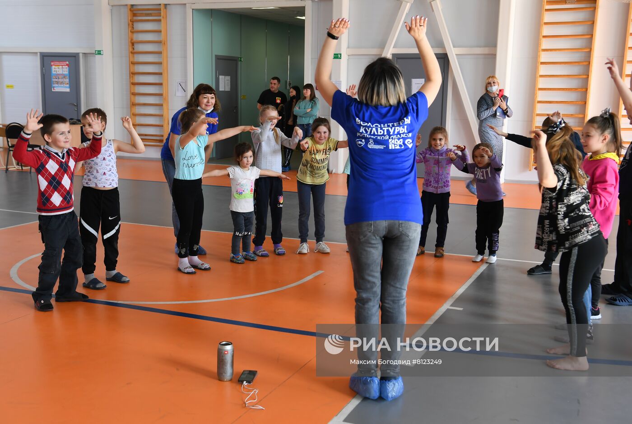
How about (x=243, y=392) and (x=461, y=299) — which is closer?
(x=243, y=392)

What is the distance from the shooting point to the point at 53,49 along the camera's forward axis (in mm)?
14539

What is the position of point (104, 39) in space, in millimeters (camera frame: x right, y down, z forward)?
(-4916, -4013, 13867)

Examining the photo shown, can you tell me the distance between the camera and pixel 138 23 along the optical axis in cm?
1388

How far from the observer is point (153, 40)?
538 inches

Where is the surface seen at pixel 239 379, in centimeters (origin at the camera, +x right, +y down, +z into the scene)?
(-41, 91, 323)

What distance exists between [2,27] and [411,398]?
1567 centimetres

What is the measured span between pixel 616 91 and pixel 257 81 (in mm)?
9179

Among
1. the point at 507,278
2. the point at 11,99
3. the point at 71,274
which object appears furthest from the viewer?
the point at 11,99

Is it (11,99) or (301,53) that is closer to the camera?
(11,99)

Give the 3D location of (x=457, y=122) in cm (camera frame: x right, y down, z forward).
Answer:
(277, -175, 1170)

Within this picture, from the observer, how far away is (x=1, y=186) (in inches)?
396

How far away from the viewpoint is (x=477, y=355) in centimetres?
367

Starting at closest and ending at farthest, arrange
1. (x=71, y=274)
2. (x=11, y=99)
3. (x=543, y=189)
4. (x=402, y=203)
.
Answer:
(x=402, y=203) → (x=543, y=189) → (x=71, y=274) → (x=11, y=99)

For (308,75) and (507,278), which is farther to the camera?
(308,75)

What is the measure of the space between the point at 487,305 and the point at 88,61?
1274 cm

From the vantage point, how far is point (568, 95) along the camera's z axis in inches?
425

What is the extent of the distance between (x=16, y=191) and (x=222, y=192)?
3255 mm

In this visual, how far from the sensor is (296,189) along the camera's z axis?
1023 cm

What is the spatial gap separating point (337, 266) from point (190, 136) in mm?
1839

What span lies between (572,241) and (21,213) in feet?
22.7

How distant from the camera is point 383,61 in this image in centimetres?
298

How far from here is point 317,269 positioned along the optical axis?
5539 mm
